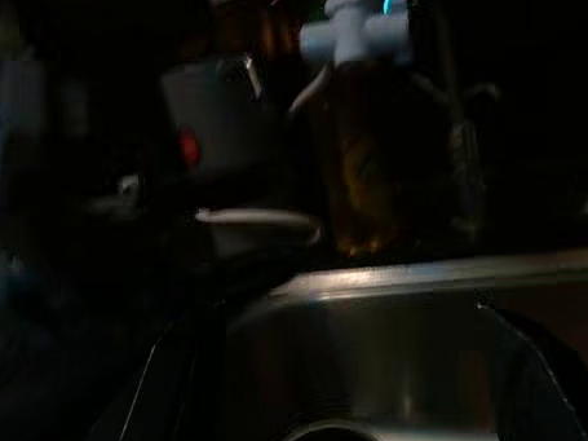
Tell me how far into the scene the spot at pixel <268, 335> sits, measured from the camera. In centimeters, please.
55.9 cm.
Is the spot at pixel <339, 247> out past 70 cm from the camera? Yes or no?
No.
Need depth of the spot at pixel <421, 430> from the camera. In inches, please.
21.8 in.
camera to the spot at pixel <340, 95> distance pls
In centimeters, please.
52.8 cm.
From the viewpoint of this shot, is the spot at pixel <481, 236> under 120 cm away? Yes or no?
Yes.
